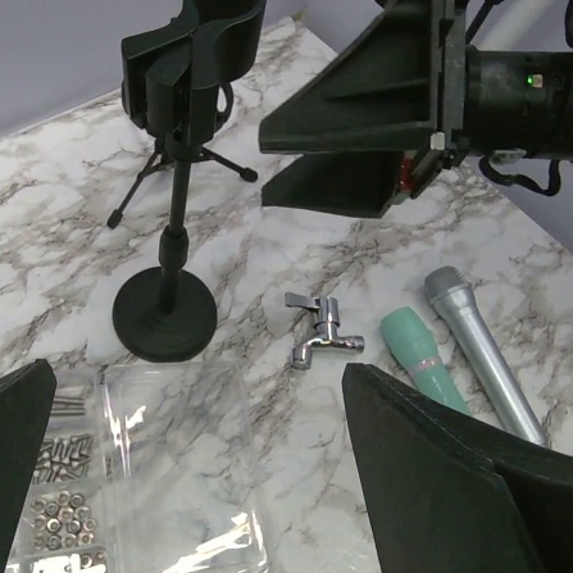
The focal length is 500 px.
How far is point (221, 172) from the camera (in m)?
0.643
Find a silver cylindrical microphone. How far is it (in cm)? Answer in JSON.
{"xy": [451, 295], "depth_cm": 56.7}
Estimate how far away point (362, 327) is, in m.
0.571
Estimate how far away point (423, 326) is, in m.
0.538
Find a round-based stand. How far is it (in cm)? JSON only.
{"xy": [158, 336], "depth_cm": 51.1}
